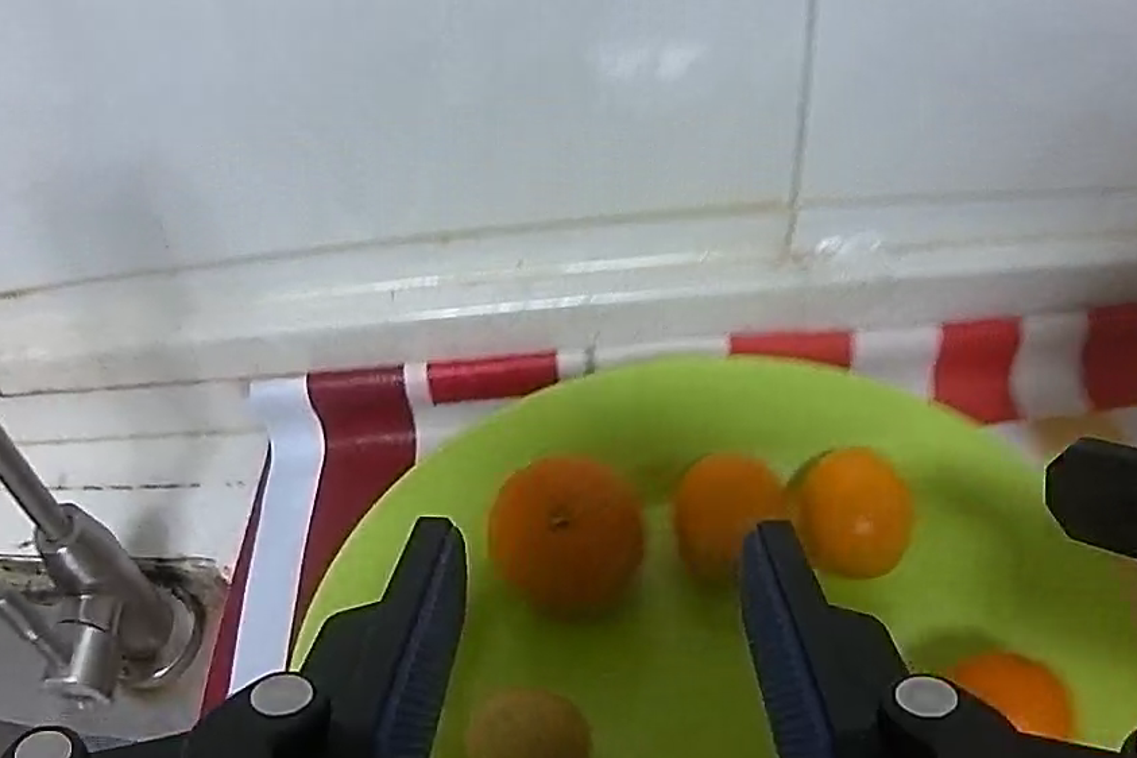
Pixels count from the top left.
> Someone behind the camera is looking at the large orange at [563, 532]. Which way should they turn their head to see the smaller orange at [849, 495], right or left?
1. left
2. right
2
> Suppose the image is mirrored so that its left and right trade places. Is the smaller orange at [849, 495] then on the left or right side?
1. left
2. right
1
